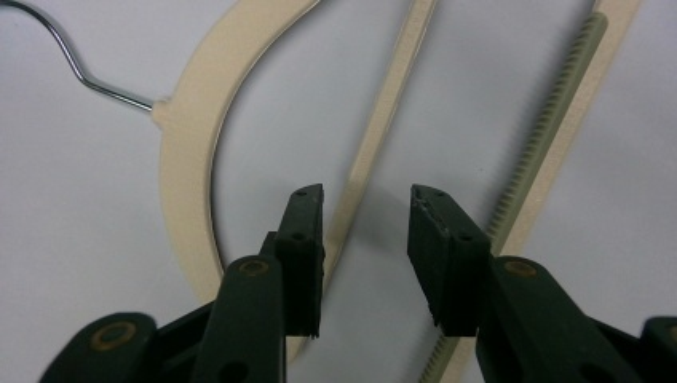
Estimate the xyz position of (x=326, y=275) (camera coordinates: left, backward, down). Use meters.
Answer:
(0.004, -0.130, 0.032)

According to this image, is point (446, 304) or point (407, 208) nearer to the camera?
point (446, 304)

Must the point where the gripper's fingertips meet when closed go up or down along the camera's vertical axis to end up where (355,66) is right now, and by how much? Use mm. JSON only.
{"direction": "up", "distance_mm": 49}

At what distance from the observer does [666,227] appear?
4.90 inches

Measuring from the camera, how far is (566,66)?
0.381 feet

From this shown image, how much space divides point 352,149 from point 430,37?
0.150 ft

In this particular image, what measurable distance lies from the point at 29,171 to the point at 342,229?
11.9 cm

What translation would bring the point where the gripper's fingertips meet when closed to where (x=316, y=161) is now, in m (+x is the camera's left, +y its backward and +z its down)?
(0.016, -0.013, -0.017)

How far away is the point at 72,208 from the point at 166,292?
4.8cm

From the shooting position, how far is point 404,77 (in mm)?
118

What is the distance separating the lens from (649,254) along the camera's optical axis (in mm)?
126

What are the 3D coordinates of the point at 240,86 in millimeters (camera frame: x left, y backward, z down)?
(34, -121, -36)

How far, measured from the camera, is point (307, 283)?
7.2 centimetres

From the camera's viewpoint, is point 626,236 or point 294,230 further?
point 626,236

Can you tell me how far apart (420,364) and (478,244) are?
3.53 inches

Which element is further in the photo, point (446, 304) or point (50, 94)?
point (50, 94)

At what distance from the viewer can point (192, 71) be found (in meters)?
0.12

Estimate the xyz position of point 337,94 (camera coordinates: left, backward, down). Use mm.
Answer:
(0, -121, -33)

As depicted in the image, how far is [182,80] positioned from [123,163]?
1.51 inches

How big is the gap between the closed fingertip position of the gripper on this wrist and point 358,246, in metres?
0.02

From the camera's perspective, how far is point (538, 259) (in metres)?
0.13

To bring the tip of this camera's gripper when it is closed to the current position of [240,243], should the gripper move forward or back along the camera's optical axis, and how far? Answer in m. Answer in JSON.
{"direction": "forward", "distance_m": 0.019}

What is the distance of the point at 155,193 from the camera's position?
12.9 centimetres

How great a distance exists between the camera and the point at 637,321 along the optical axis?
0.13 m
